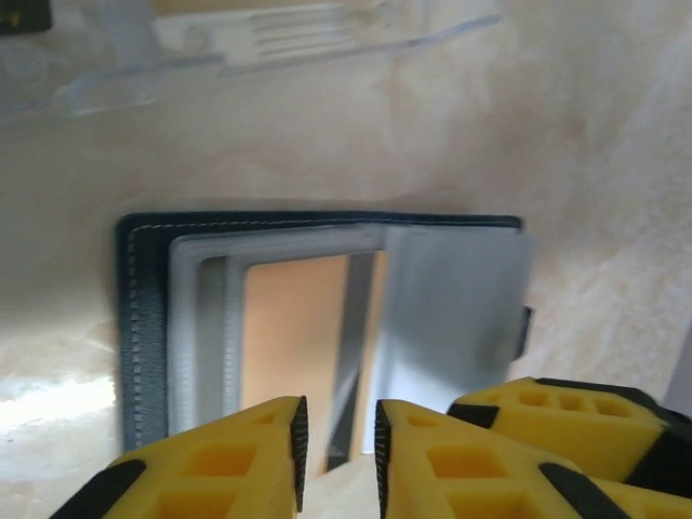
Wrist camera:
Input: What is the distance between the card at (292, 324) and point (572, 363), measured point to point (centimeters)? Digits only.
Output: 26.0
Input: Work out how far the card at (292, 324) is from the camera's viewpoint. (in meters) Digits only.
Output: 0.132
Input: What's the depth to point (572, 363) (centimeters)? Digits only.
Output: 30.7
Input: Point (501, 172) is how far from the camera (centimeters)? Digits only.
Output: 19.2
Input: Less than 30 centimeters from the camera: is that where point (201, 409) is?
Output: yes
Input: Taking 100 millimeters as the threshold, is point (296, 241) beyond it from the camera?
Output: yes
